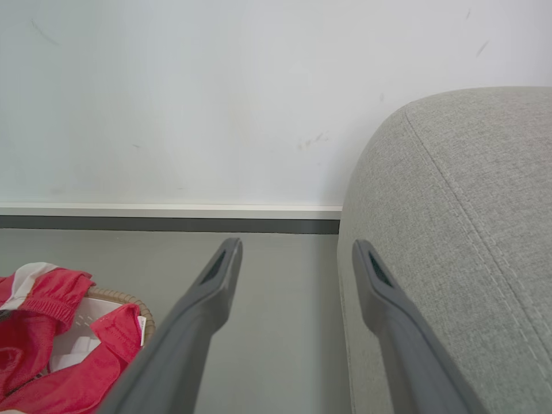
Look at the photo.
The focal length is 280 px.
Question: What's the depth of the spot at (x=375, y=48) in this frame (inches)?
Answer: 14.7 in

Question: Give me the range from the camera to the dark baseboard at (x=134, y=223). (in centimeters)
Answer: 60.8 cm

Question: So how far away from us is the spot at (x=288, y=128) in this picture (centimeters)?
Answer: 45.6 cm

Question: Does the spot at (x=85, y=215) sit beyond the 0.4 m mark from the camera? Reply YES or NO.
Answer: YES

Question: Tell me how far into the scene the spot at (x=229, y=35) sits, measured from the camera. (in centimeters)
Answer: 38.2 cm

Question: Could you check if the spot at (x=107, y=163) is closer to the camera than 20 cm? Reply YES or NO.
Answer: NO

